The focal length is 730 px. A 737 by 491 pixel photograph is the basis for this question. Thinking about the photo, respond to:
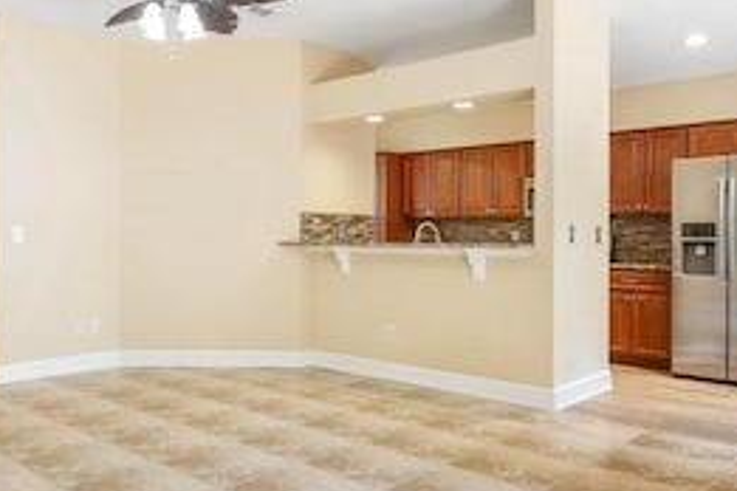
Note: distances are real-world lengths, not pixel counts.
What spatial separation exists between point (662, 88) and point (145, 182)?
510 cm

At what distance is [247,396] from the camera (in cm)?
524

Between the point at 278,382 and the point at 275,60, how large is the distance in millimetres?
2816

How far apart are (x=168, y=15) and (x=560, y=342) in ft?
10.9

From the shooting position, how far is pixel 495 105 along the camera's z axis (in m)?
8.01

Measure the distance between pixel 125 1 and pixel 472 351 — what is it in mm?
3666

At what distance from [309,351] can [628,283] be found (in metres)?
3.18

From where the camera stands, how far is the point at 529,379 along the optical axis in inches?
205

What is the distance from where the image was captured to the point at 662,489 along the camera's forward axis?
3634 millimetres

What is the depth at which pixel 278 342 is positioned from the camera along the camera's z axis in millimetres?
6477

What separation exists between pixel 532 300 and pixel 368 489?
2.21m

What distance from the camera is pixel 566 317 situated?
5236 millimetres

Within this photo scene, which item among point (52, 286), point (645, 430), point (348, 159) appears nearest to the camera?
point (645, 430)

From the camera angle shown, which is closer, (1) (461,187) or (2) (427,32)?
(2) (427,32)

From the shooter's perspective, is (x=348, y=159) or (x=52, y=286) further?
(x=348, y=159)

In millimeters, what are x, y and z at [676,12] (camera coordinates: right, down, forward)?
(2195, -1711, 5622)

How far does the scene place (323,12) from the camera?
223 inches

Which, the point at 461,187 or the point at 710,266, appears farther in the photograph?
the point at 461,187

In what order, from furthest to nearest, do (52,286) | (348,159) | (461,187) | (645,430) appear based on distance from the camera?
1. (461,187)
2. (348,159)
3. (52,286)
4. (645,430)

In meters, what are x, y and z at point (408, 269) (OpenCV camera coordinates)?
(0.27, 0.19, 5.92)

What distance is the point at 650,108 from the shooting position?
299 inches

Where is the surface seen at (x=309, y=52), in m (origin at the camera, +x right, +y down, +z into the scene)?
(-0.58, -1.75, 6.52)

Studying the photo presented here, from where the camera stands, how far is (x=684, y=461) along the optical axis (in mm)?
4112
